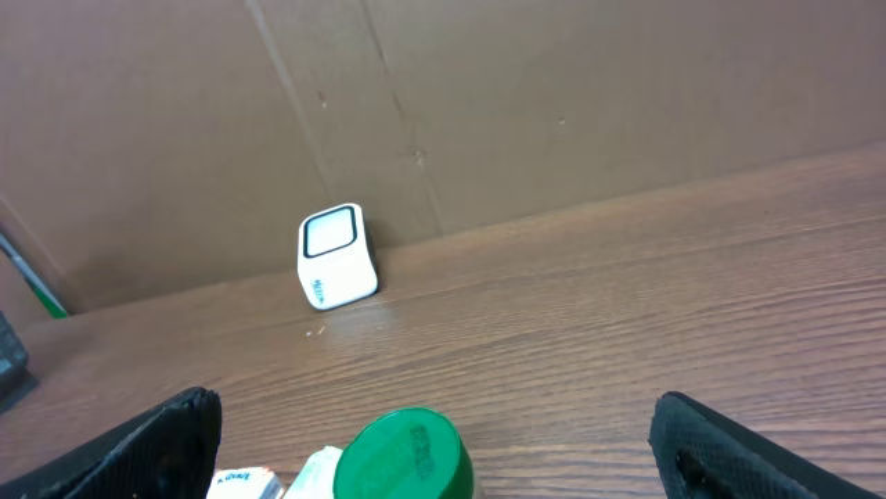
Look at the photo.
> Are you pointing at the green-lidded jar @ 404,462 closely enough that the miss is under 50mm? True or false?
false
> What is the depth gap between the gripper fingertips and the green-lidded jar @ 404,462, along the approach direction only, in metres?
0.08
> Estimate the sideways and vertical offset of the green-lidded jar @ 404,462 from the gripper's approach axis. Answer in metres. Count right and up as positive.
(-0.02, -0.11)
